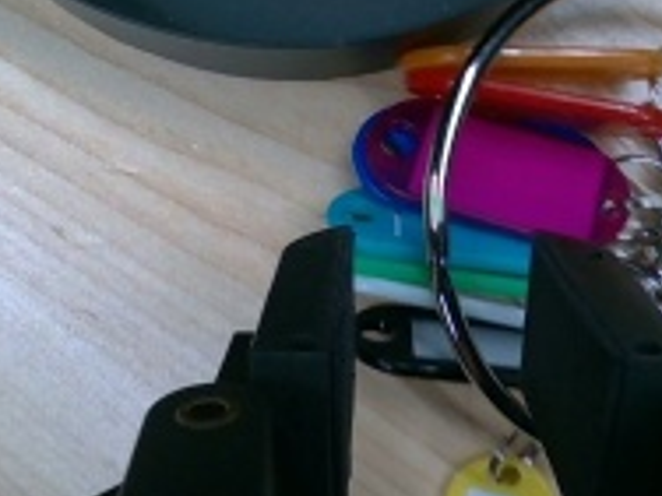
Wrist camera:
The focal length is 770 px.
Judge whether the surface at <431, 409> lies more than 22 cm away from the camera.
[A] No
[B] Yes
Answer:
[A]
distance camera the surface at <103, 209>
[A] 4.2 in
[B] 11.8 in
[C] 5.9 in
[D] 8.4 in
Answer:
[C]
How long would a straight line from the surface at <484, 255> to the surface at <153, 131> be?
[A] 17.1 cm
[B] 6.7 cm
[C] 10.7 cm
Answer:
[B]
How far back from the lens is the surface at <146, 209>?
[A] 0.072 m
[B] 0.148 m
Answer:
[B]
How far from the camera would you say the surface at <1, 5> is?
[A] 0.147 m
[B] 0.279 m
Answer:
[A]
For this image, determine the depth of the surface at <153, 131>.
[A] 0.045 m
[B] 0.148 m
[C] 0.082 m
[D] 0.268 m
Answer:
[B]
